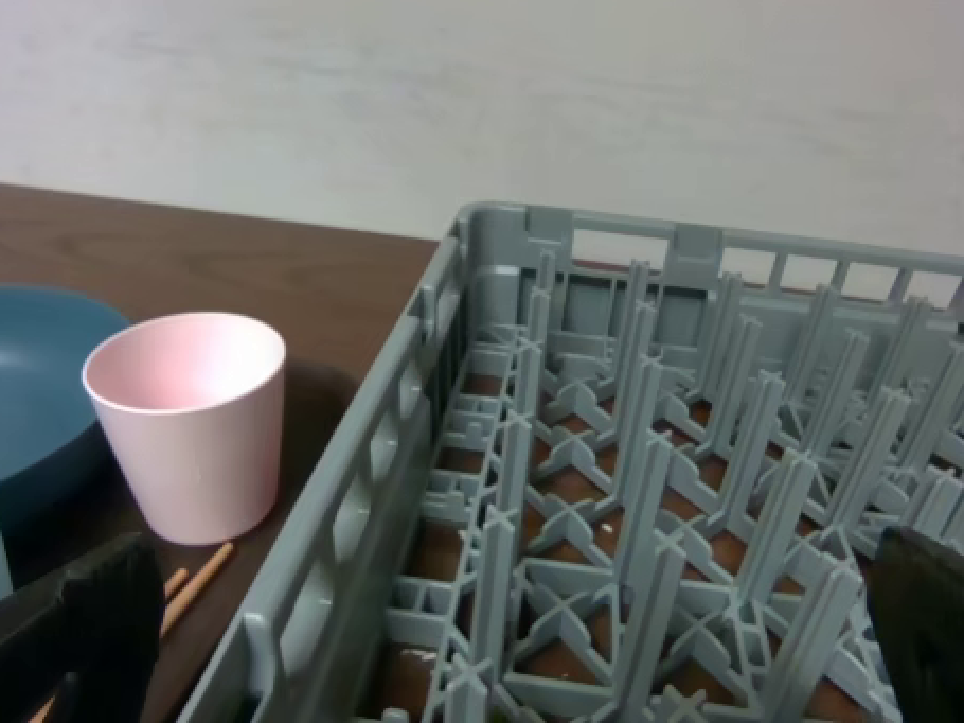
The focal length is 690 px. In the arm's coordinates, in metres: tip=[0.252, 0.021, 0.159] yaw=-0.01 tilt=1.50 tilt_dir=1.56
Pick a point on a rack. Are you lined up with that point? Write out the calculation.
Rack: at (700, 384)
Going straight down, the gripper lands: below the picture
Gap right in the picture ≈ 0.121 m
Gap up in the picture ≈ 0.311 m
Picture right, in the arm's axes = (cos(yaw), sin(yaw)) = (cos(-0.01), sin(-0.01)) = (1.000, -0.010)
Picture up, in the arm's axes = (-sin(yaw), cos(yaw)) = (0.010, 1.000)
Move = gap right × picture right + gap up × picture up = 0.121 × (1.000, -0.010) + 0.311 × (0.010, 1.000) = (0.124, 0.310) m
Target = tip + move = (0.252, 0.021) + (0.124, 0.310) = (0.376, 0.331) m
Length of the move = √(0.124² + 0.310²) = 0.334 m
Lined up (within 0.02 m)? 0.334 ≥ 0.02, so no
